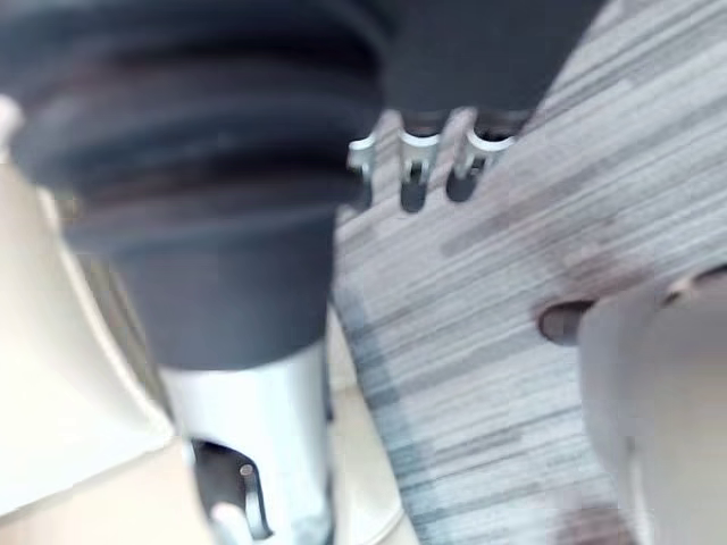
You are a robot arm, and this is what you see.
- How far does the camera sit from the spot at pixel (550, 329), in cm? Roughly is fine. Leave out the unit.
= 49
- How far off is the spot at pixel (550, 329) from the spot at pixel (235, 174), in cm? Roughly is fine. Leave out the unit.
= 54
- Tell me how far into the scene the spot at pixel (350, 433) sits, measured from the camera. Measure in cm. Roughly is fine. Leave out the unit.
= 54
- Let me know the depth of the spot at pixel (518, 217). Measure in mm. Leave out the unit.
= 520
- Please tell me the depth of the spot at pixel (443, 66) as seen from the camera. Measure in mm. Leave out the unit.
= 64
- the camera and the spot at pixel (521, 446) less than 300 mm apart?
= no
